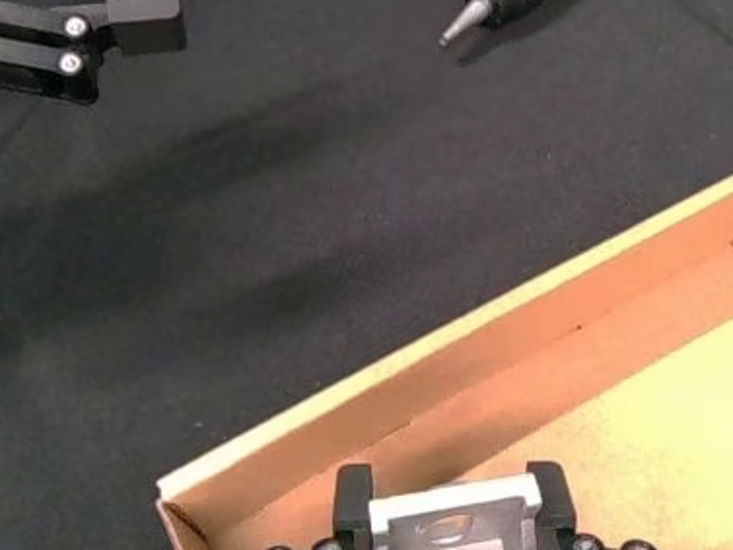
Please tell me the depth of pixel (x=422, y=426) as seen from the camera. A rough figure will do. Write numbers in words.
Twenty-three centimetres.
Find the real distance, not the image one, between pixel (x=212, y=438) and pixel (x=601, y=195). A rough figure will do. Write numbers in words.
Sixteen centimetres.
Tell me the distance between the camera and pixel (x=535, y=549). A rough figure will do. Write numbers in words.
Fifteen centimetres.
